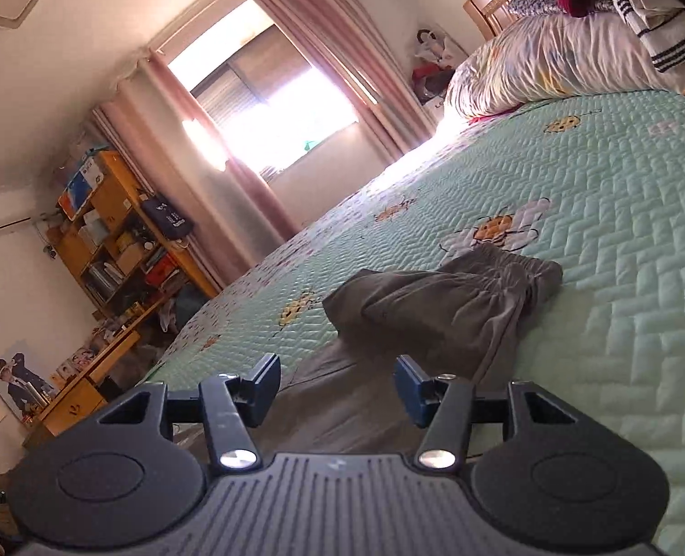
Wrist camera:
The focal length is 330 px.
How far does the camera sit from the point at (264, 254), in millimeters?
2430
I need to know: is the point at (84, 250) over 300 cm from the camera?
nope
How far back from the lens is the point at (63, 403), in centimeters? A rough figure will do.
115
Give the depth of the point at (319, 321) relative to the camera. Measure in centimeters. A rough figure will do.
45
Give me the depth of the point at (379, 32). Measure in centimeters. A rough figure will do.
200
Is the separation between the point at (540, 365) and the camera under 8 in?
yep
